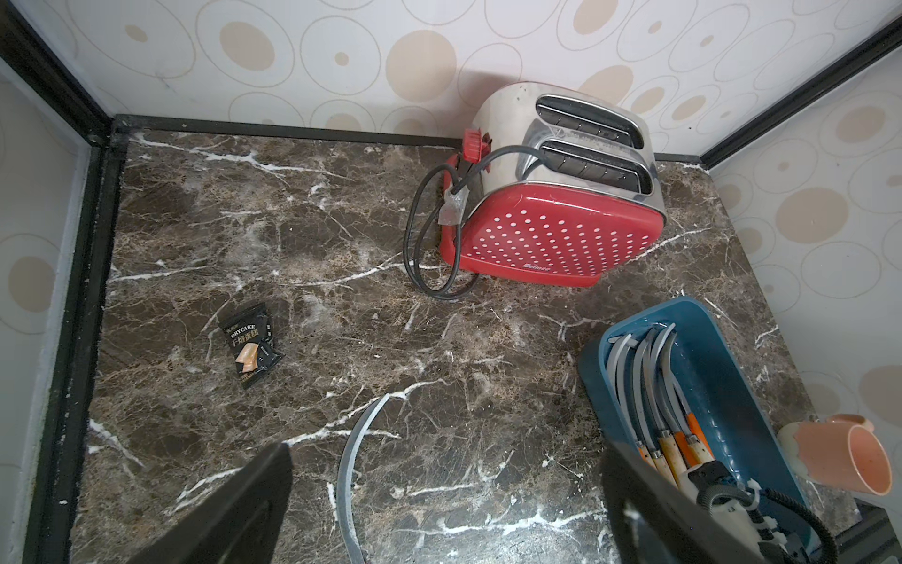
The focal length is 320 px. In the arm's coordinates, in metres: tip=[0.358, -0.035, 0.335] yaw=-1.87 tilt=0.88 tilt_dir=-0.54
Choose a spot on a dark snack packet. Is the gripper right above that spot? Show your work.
Dark snack packet: at (252, 344)
Where the gripper would land: (376, 426)
Offset right in the picture ≈ -0.147 m
Offset up in the picture ≈ 0.082 m
Picture right, in the arm's axes = (cos(yaw), sin(yaw)) = (cos(-1.87), sin(-1.87)) = (-0.295, -0.956)
Picture up, in the arm's axes = (-sin(yaw), cos(yaw)) = (0.956, -0.295)
Move = offset right × picture right + offset up × picture up = -0.147 × (-0.295, -0.956) + 0.082 × (0.956, -0.295) = (0.122, 0.116) m
Target = tip + move = (0.358, -0.035) + (0.122, 0.116) = (0.480, 0.081) m
Length of the move = √(0.122² + 0.116²) = 0.168 m
Lined up (within 0.02 m)? 0.168 ≥ 0.02, so no
